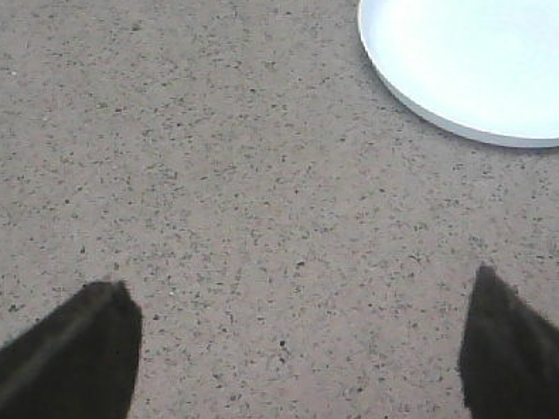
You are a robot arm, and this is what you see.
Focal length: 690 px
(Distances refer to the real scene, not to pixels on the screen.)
The distance from the spot at pixel (116, 147) to the spot at pixel (147, 136) is 0.02 metres.
Of the spot at pixel (498, 330) and the spot at pixel (116, 147), the one in front from the camera's view is the spot at pixel (498, 330).
Subtracting the depth of the spot at pixel (101, 350) from that of the spot at pixel (493, 210) gives 0.25 metres.
Seen from the camera, the spot at pixel (246, 224) lies at a depth of 0.36 metres.
